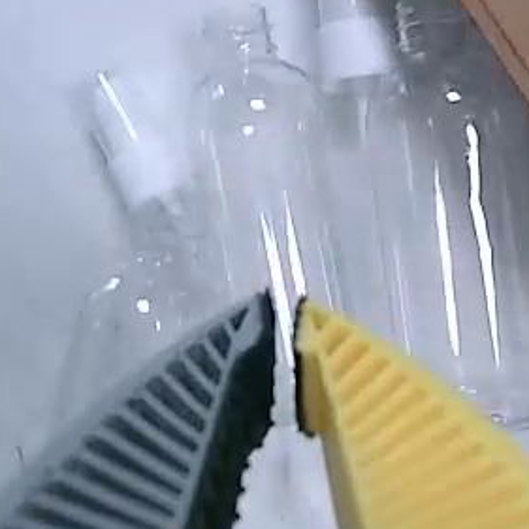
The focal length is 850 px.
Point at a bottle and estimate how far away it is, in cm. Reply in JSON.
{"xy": [447, 138], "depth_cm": 24.4}
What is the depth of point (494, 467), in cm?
9.8
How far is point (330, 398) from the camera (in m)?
0.11
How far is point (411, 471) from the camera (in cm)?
9.8
